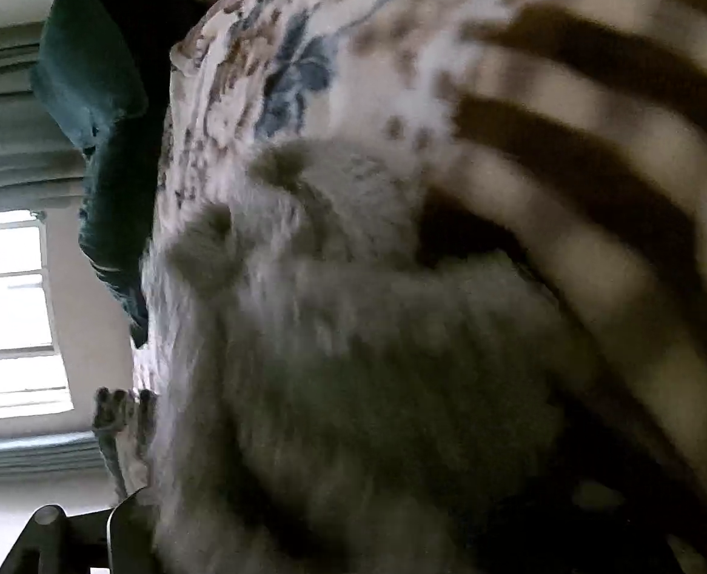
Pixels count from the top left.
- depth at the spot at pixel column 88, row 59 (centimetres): 48.2
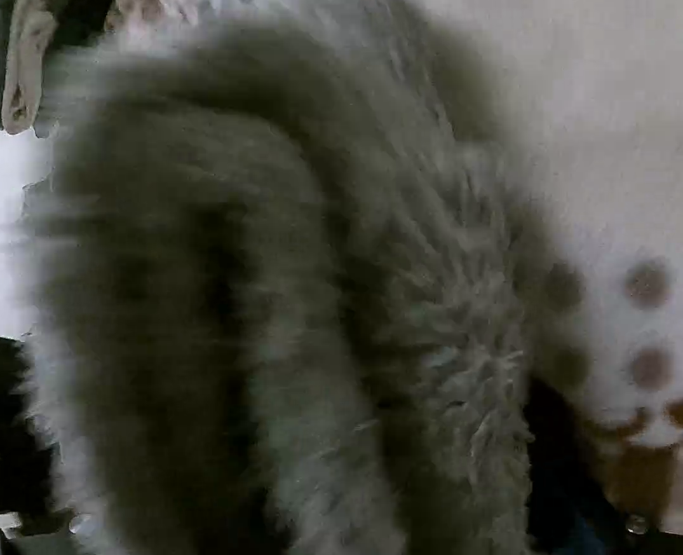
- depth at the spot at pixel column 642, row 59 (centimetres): 3.5
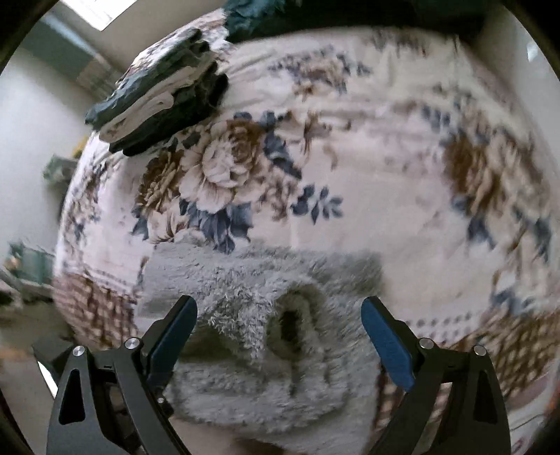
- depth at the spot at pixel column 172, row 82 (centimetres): 27.1
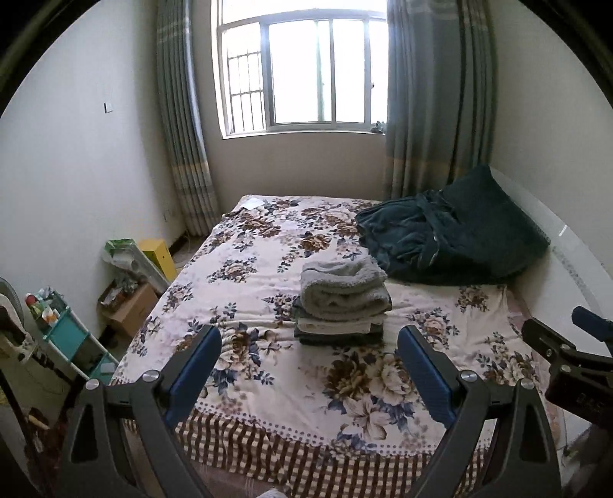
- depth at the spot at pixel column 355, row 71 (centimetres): 137.3
